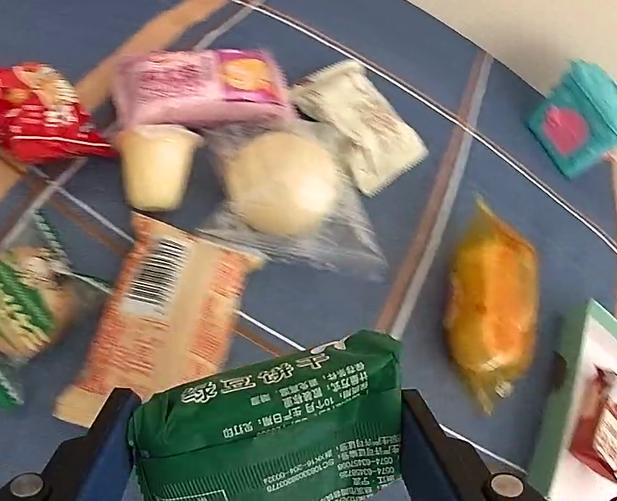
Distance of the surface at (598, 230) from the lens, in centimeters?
35.9 cm

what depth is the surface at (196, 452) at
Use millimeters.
96 mm

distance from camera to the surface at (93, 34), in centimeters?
27.3 cm

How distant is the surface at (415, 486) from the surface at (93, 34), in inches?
13.0 in

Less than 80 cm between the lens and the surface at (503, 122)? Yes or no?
yes

